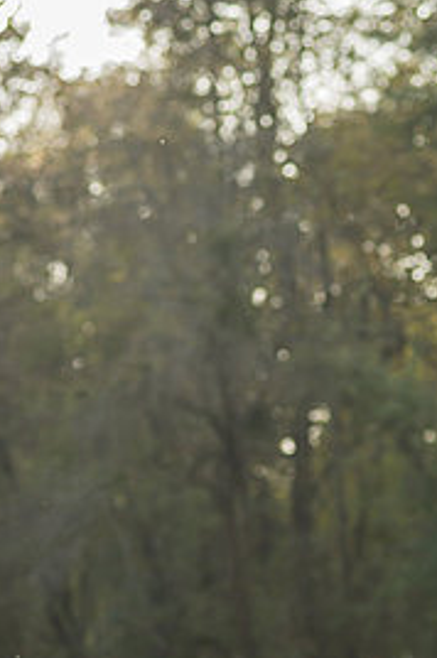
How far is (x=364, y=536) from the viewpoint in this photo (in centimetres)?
2662

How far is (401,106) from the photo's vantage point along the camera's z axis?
951 inches

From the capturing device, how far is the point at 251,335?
23003 millimetres

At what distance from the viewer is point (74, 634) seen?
84.2 feet

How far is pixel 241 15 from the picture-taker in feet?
81.6

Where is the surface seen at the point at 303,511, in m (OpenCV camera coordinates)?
(1.31, 2.83, 25.76)

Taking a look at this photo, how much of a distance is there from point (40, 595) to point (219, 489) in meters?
3.05

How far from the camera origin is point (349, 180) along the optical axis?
2610 centimetres

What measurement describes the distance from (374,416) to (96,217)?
17.7 feet

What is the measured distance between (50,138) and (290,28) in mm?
4214

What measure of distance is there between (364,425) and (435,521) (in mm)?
2003

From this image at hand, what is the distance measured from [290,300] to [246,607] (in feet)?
14.9

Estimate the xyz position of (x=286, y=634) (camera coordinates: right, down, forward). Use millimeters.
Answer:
(1013, 4589, 24916)

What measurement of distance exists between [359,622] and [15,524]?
5.35 m

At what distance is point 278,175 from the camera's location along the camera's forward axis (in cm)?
2439

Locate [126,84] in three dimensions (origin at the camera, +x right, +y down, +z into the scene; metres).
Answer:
(-1.41, -3.74, 25.91)

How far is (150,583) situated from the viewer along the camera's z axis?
24640 mm

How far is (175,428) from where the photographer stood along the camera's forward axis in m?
24.1
